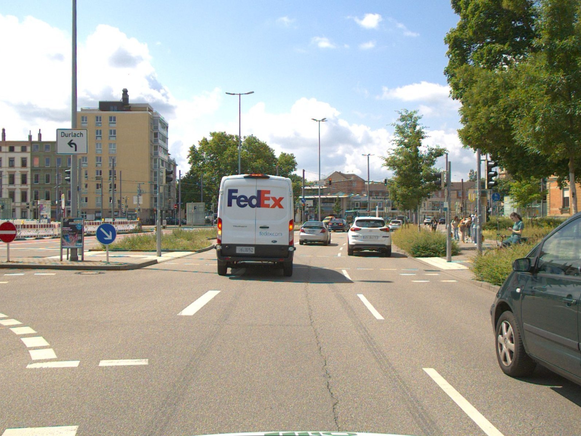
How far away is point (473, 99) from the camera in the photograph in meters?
27.2

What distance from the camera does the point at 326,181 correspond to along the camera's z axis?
73858 mm

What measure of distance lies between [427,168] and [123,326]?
22.8 meters

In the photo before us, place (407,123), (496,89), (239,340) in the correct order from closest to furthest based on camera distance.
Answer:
(239,340)
(496,89)
(407,123)

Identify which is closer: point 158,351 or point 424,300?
point 158,351

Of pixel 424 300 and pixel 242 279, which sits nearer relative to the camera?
pixel 424 300

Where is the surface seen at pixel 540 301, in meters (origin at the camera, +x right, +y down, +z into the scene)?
(2.23, 0.70, 5.26)

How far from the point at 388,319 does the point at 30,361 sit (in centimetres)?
523

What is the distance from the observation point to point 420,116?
98.9 feet

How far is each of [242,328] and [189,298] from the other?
315cm

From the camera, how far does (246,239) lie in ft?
46.8

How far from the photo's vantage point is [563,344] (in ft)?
16.2

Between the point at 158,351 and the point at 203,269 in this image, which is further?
the point at 203,269

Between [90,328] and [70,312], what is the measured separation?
1369 millimetres

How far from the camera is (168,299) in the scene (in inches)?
426

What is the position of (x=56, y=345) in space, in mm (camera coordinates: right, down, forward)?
(-2775, 1440, 6922)

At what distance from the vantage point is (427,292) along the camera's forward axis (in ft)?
41.3

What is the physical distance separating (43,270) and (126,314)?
326 inches

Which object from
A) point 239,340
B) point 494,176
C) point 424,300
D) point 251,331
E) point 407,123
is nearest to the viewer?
point 239,340

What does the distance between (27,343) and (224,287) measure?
242 inches

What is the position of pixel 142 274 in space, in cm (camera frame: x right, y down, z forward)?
(-385, 141, 1524)

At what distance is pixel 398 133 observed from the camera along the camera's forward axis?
30668 millimetres

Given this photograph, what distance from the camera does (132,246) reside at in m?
25.7
